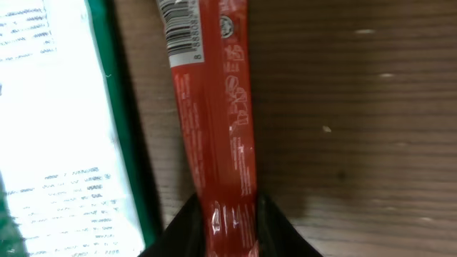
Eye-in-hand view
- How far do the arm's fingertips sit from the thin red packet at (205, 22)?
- 7.2 centimeters
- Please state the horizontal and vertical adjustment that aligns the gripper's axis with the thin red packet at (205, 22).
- 0.7 centimeters left; 7.1 centimeters up
